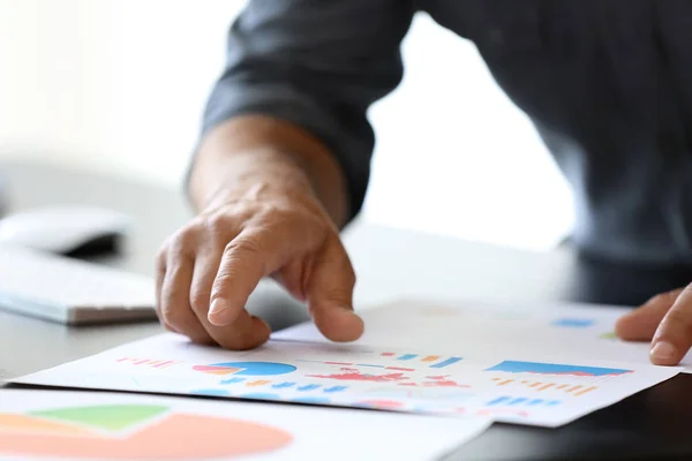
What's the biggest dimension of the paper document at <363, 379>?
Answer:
13.0 inches
